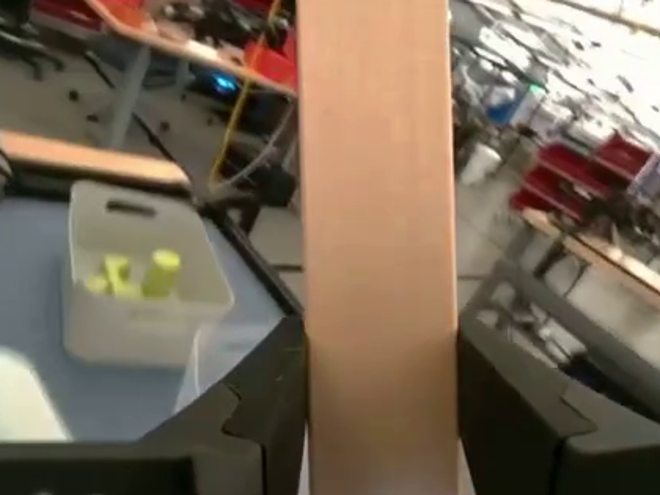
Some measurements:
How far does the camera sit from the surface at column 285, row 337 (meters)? roughly 0.091 m
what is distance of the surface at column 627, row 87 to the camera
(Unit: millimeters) roughly 4424 mm
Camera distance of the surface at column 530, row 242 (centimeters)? roughly 271.9 cm
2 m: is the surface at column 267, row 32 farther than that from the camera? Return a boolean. true
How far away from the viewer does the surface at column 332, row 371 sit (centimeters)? roughly 9.1 cm
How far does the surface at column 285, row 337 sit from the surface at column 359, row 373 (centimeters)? roughly 1.5 cm
